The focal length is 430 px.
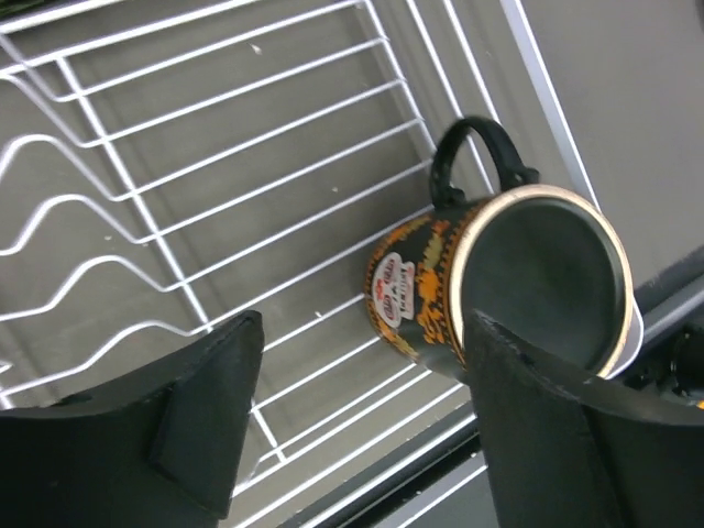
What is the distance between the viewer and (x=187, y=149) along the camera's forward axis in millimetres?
275

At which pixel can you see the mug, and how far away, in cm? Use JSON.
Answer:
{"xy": [484, 281], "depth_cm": 19.0}

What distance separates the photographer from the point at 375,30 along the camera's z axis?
0.311m

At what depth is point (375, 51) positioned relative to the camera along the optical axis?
31.1 cm

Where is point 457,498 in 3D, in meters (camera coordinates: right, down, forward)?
(0.079, 0.186, 0.339)

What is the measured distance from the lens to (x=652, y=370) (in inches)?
15.15

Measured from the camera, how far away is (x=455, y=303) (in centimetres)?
18.3

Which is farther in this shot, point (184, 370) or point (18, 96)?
point (18, 96)

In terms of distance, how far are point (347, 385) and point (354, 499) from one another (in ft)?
0.284

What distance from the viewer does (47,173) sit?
252 millimetres

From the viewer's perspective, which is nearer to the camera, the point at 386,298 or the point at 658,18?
the point at 386,298

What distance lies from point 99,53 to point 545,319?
0.968 ft

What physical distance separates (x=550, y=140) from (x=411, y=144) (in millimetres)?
128

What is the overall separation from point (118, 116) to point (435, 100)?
8.61 inches

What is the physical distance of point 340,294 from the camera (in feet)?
1.010

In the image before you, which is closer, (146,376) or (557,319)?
(146,376)

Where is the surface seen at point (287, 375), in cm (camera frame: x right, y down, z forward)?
(-4.9, 7.7, 29.8)

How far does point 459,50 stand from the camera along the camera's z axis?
0.331 m
